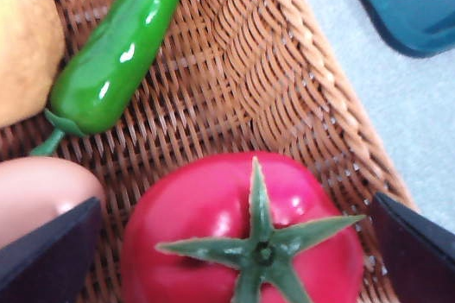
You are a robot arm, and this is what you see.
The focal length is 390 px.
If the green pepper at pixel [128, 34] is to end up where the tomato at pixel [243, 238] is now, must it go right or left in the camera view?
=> right
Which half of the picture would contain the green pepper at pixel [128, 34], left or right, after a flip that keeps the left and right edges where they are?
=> left
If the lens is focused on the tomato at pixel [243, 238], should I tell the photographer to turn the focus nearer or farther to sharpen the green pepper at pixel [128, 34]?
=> farther
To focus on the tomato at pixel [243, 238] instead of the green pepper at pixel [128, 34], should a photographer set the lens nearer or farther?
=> nearer
